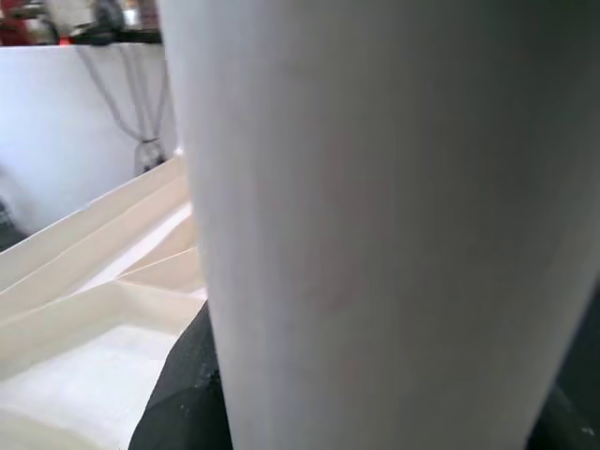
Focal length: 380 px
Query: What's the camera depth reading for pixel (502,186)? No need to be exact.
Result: 4 centimeters
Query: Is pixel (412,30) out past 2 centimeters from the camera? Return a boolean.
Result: True
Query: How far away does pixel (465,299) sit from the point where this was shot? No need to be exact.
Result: 5 centimeters
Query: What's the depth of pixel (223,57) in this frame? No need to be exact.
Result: 5 centimeters
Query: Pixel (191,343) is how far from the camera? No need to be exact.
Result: 7 centimeters
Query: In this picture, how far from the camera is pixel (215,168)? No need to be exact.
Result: 5 centimeters
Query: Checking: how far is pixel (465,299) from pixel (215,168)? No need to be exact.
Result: 4 centimeters
